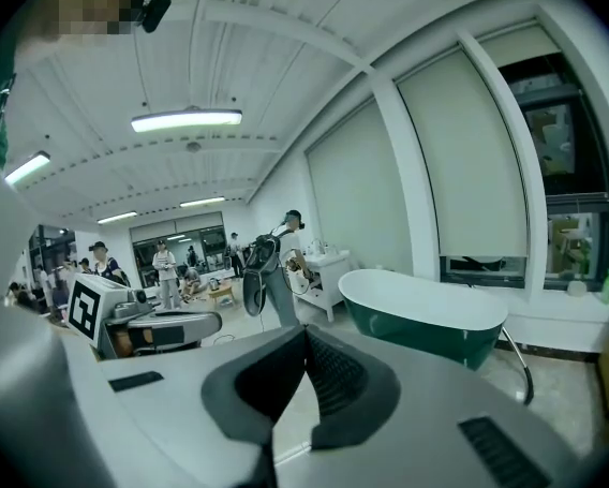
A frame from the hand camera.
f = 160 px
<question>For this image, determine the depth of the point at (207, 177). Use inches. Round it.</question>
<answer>About 134 inches.</answer>
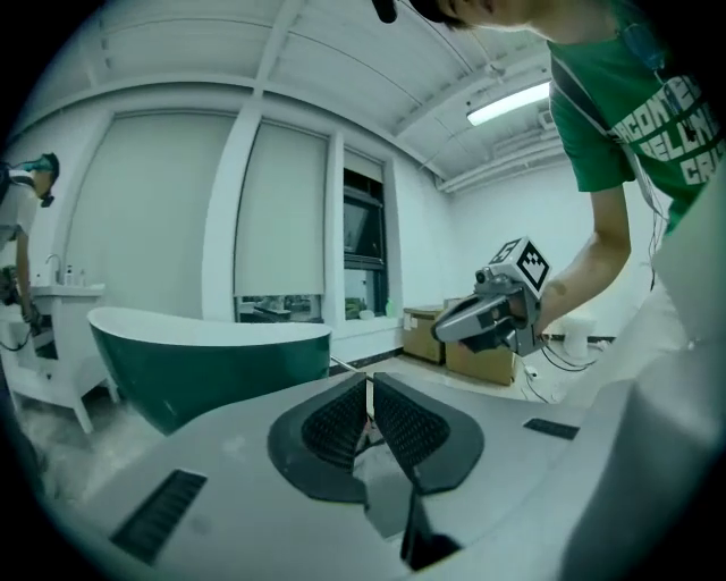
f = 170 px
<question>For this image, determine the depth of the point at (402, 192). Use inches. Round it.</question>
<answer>About 81 inches.</answer>
